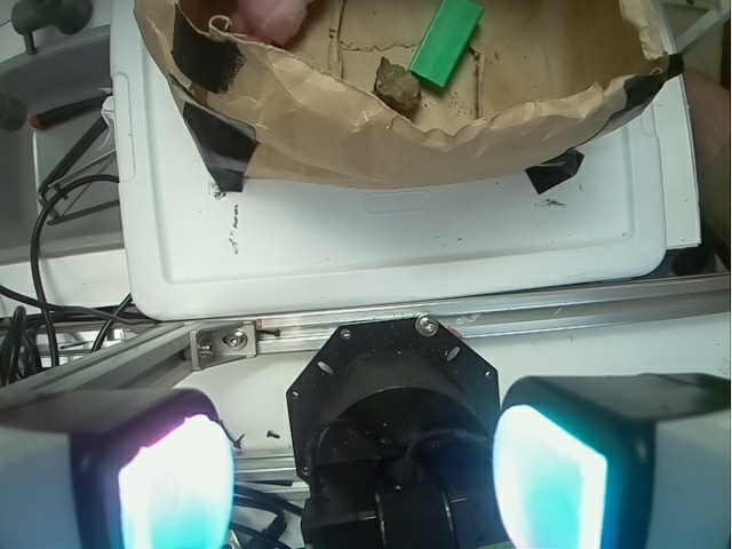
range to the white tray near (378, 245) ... 0.273 m
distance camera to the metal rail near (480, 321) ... 0.266 m
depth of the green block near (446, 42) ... 0.251 m
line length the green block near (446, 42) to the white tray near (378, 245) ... 0.147 m
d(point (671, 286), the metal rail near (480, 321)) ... 0.143 m
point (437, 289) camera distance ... 0.267 m
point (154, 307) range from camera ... 0.279 m
